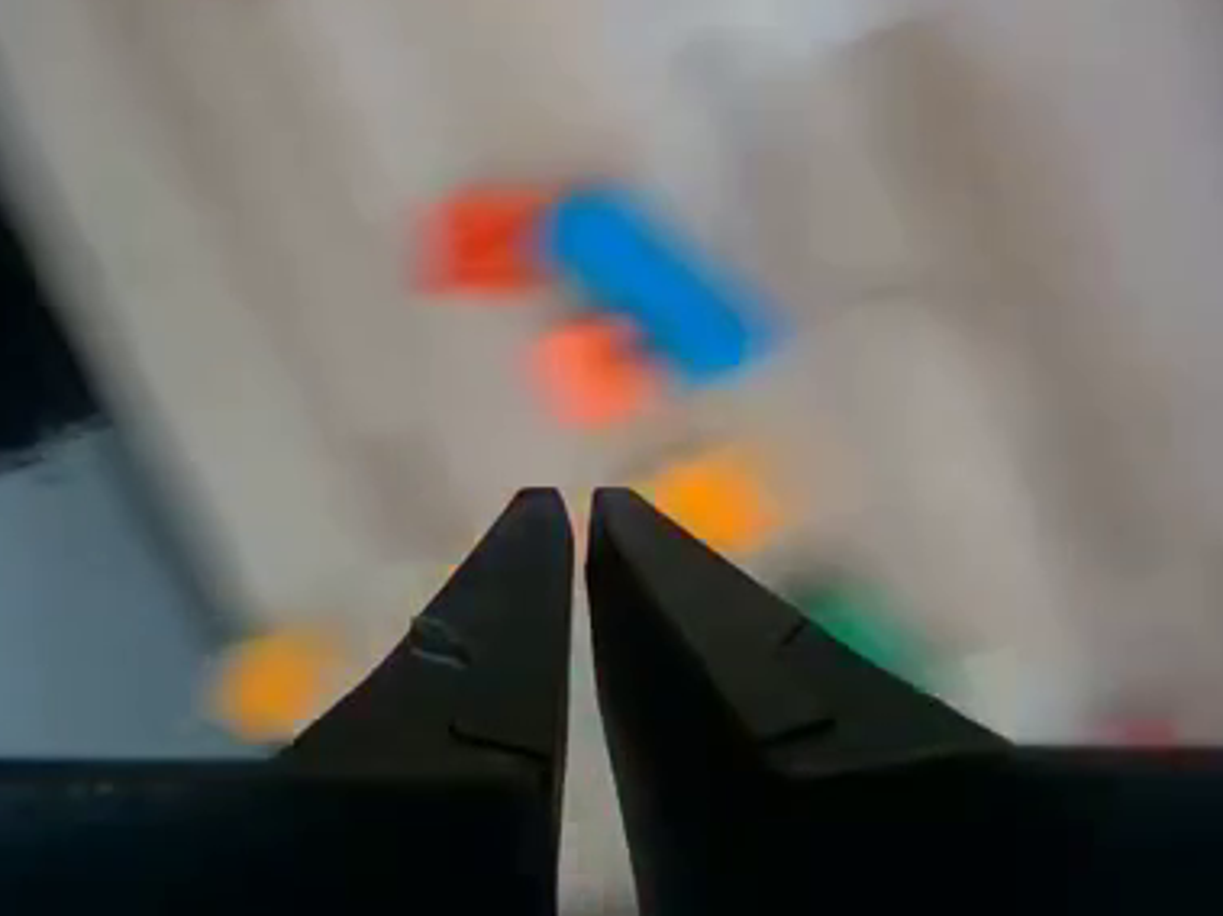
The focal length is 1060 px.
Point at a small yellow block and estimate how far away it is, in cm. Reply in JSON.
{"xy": [711, 495], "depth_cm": 35.5}
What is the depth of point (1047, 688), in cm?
33.9
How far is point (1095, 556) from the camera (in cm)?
32.3
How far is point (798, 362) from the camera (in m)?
0.337
